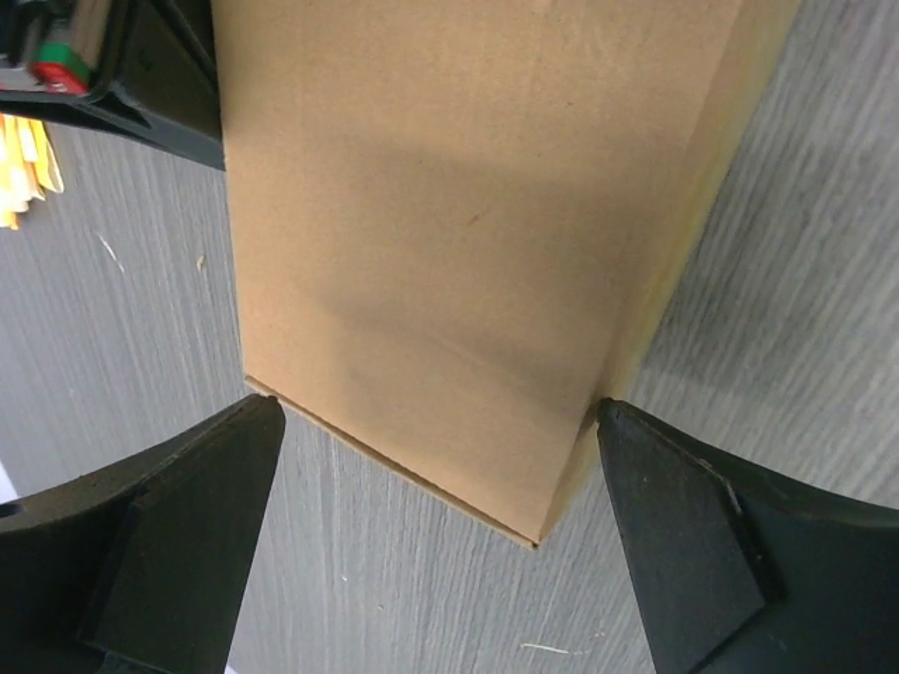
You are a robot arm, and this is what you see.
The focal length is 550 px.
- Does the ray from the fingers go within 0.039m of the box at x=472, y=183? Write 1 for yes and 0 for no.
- 0
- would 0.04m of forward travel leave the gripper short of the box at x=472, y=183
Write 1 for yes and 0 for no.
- 0
